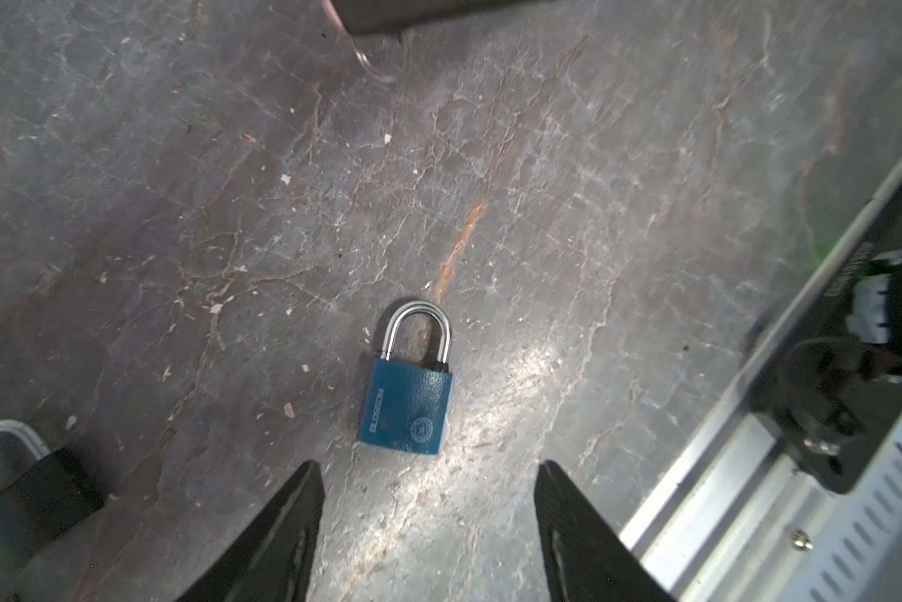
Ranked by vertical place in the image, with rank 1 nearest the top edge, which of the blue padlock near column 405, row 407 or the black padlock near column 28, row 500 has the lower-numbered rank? the blue padlock
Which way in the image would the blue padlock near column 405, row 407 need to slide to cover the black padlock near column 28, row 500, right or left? left
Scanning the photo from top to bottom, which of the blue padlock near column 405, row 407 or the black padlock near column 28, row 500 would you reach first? the blue padlock
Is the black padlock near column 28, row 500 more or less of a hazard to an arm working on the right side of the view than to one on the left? less
